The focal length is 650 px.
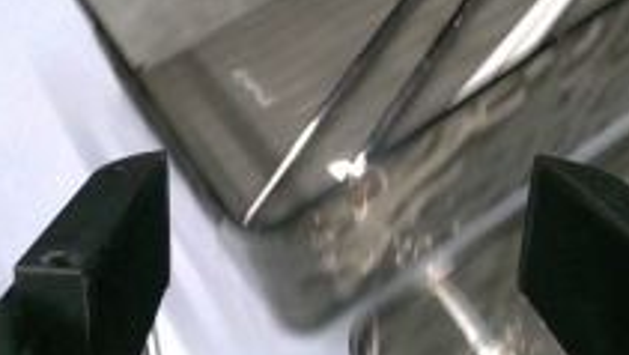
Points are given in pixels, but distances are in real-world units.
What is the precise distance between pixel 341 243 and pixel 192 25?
15.7 centimetres

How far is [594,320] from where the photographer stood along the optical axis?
0.084 metres

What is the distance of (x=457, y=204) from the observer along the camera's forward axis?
211mm

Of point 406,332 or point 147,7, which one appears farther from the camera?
point 147,7

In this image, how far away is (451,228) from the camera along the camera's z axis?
0.731 feet

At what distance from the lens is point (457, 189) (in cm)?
20.1

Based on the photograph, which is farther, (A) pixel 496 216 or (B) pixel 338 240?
(A) pixel 496 216

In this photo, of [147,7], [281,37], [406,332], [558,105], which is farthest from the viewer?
[281,37]

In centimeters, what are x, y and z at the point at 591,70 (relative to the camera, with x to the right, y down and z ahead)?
(8.4, -3.3, 20.1)

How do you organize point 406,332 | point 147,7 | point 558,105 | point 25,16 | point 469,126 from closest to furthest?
point 406,332, point 469,126, point 558,105, point 147,7, point 25,16

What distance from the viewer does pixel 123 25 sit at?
27.1 cm

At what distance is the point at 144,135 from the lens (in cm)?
27.4

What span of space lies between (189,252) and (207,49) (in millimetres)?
103

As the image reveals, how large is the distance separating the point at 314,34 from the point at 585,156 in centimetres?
12.5

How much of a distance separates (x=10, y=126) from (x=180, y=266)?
116 mm

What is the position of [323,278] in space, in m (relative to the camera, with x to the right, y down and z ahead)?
(0.002, 0.029, 0.190)

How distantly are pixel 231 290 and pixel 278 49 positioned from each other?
0.380 feet

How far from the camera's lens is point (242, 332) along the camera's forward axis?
22.1 cm

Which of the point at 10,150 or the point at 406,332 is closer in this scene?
the point at 406,332

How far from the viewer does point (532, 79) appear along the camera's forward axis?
0.180m

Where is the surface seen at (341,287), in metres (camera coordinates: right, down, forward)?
(0.008, 0.034, 0.205)

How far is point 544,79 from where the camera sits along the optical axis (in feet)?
0.604

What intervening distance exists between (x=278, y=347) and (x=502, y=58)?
14.9cm
